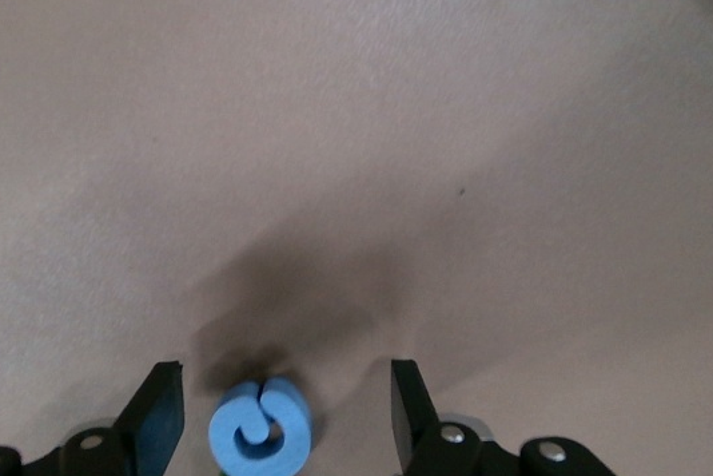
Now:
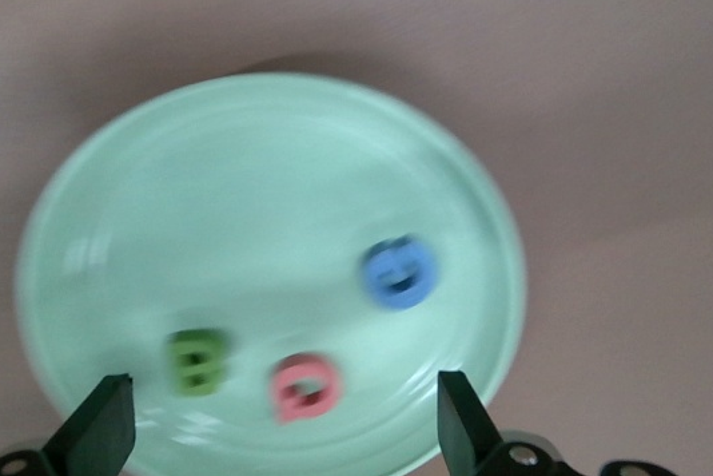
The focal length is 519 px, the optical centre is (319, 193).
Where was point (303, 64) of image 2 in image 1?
out of view
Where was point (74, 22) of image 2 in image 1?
out of view
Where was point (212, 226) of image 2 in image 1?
out of view
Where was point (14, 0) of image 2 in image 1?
out of view
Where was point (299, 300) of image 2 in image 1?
out of view
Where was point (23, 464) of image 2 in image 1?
on the gripper
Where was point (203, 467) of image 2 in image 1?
out of view
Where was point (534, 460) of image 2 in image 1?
on the gripper
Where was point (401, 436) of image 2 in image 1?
out of view
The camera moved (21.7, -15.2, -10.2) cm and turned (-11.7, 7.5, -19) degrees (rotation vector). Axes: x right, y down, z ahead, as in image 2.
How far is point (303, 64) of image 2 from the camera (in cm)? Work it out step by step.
Match in image 1: out of view, so can't triangulate
Depth ≈ 19.9 cm
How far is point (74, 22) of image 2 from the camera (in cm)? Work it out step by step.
Match in image 1: out of view, so can't triangulate
Depth ≈ 19.2 cm
